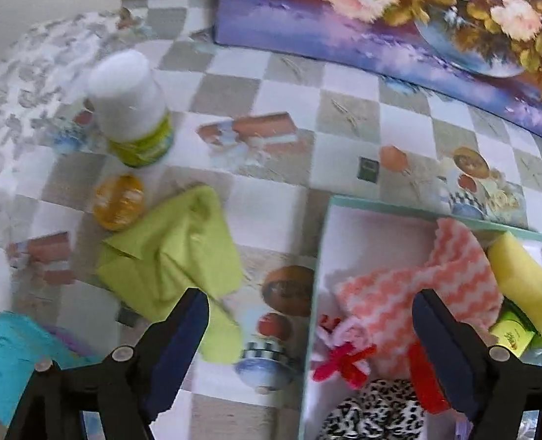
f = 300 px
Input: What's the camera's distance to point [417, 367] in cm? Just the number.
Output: 16.5
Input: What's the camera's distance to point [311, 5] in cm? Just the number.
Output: 27.3
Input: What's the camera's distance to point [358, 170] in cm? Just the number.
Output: 27.1
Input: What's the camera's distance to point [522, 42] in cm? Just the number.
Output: 22.6
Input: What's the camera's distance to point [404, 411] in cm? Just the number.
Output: 15.3
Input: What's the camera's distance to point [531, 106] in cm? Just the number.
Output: 28.6
